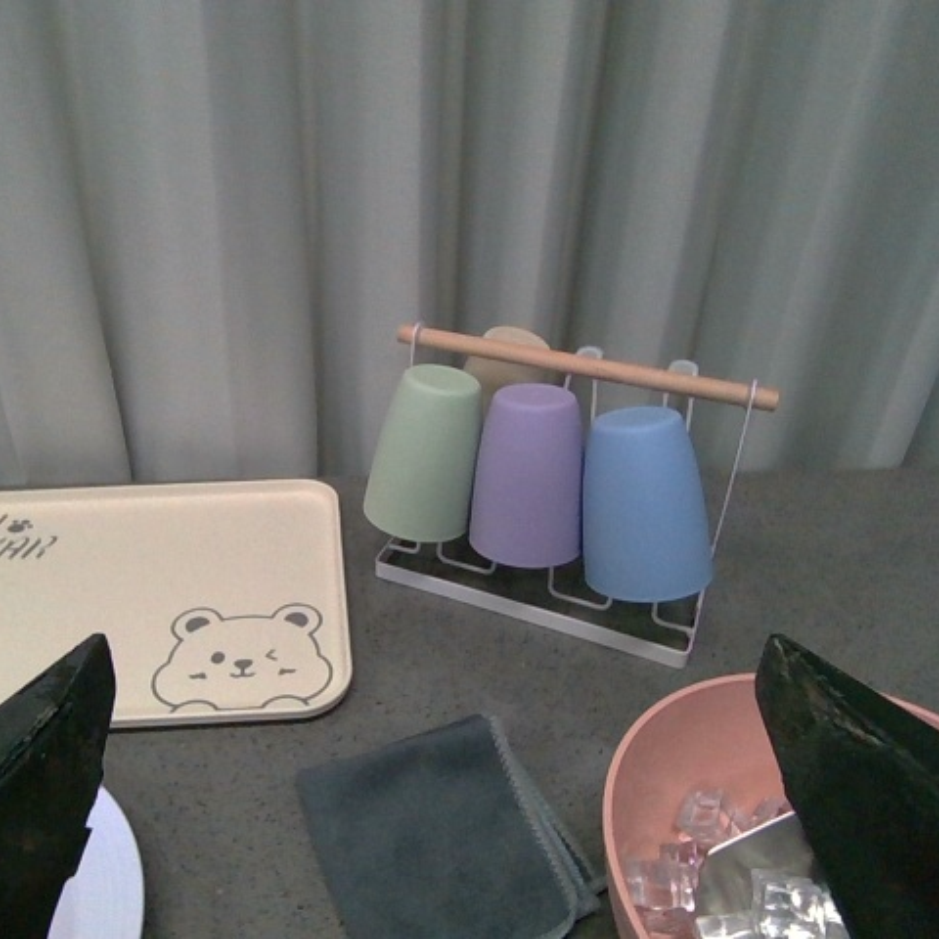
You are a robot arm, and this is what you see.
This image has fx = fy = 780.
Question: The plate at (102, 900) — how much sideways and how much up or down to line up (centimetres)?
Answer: left: 12.7cm; down: 28.1cm

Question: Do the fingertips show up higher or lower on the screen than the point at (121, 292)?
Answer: lower

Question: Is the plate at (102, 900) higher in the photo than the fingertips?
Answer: no

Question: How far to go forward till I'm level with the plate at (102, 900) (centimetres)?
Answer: 13.7cm

